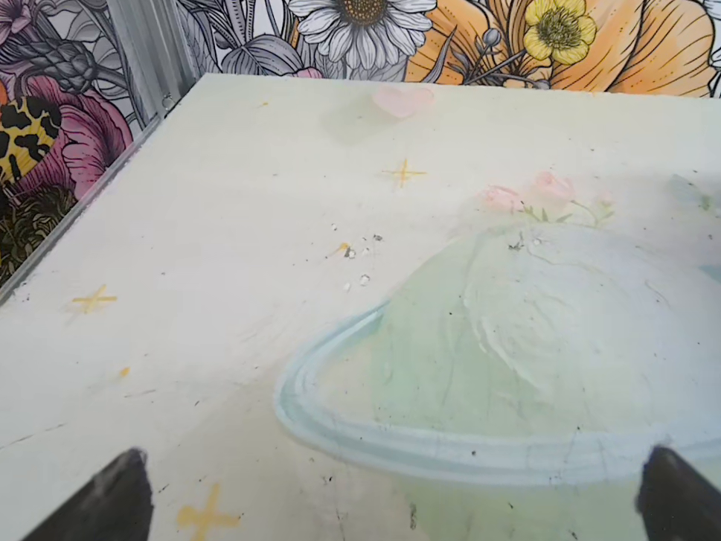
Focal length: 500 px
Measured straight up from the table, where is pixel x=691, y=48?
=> 1.2 inches.
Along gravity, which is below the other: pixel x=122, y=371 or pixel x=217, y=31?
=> Pixel x=122, y=371.
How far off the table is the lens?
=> 8.2 inches.
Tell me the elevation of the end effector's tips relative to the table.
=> 4.3 inches.
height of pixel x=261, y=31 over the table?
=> 1.2 inches.
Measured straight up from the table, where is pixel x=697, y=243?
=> 0.0 inches.
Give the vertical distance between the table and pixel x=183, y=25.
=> 1.3 inches.
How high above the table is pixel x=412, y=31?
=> 1.4 inches.
